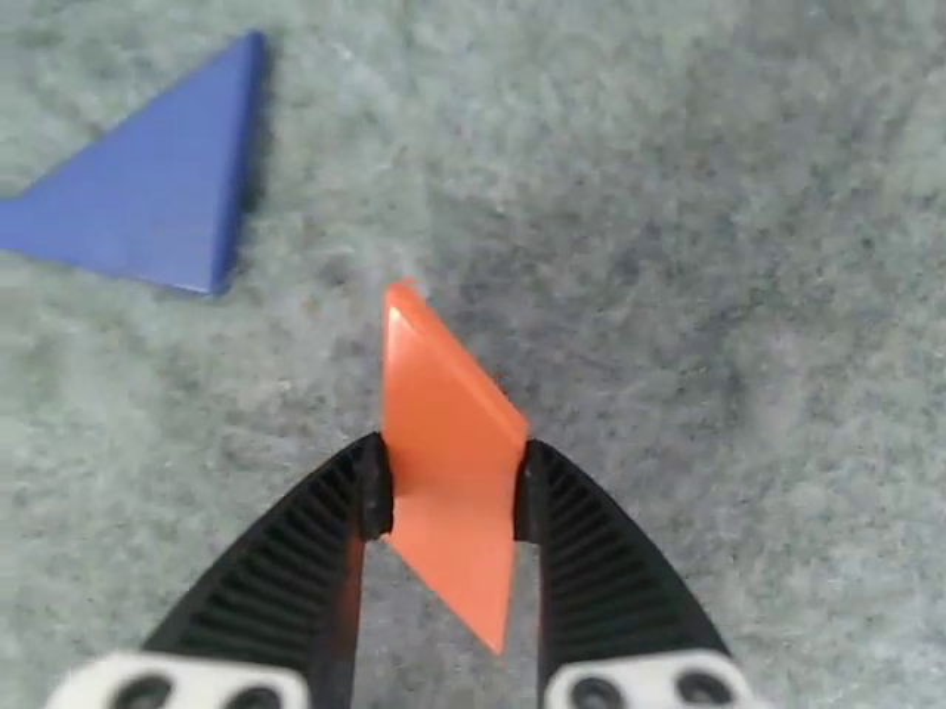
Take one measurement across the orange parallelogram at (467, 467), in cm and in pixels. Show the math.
True span: about 2.4 cm
Endpoints: (391, 466), (516, 469)
Span in pixels = sqrt((516 - 391)^2 + (469 - 466)^2) = 125 px
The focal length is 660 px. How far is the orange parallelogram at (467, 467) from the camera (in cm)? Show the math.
Distance from the camera = focal length * true span / span in pixels = 660 * 2.4 / 125 = 12.7 cm
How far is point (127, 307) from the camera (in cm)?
13.9
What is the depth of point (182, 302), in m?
0.139
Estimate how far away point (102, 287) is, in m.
0.137
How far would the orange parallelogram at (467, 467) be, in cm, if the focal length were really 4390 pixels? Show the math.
Distance from the camera = focal length * true span / span in pixels = 4390 * 2.4 / 125 = 84.3 cm
